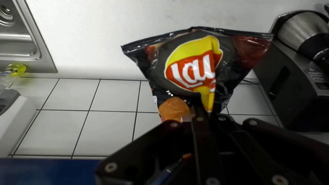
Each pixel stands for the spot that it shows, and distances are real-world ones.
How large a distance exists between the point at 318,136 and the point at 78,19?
40.58 inches

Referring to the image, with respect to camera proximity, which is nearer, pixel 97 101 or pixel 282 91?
pixel 282 91

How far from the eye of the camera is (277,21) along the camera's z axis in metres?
0.73

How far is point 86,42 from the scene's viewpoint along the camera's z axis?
0.80 metres

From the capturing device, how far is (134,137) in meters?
0.71

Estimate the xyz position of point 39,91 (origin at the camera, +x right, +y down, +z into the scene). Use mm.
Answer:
(-584, 4, 868)

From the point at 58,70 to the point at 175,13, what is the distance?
0.62 m

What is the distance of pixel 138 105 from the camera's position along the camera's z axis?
83.4cm

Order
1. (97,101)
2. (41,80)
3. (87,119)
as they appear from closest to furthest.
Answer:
(87,119) < (97,101) < (41,80)

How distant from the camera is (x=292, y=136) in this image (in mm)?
104

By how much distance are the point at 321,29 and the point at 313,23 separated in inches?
1.67

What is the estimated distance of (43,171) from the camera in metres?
0.29

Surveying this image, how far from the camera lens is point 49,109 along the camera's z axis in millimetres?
791

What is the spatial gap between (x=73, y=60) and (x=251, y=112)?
839 millimetres

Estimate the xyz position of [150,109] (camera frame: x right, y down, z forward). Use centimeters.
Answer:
(-6.9, 8.3, 82.2)

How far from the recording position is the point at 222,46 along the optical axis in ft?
0.45

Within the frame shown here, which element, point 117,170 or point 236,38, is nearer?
point 117,170

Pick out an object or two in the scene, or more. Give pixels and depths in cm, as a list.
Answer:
- packet (187, 66): 13.5 cm
